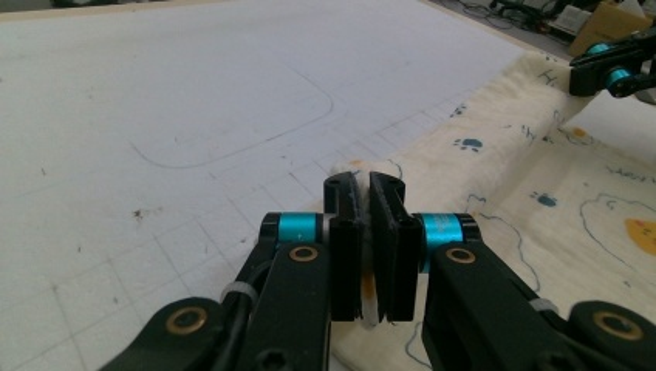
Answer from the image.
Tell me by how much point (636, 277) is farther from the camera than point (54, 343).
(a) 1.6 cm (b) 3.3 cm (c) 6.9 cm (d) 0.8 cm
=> (c) 6.9 cm
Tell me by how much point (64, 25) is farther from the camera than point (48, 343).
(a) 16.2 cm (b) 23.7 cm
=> (a) 16.2 cm
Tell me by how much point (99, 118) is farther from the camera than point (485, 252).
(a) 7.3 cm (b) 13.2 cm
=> (b) 13.2 cm
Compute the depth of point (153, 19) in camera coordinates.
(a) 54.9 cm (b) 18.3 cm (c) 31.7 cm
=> (c) 31.7 cm
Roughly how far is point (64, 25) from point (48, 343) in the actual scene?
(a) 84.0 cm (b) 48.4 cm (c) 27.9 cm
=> (c) 27.9 cm
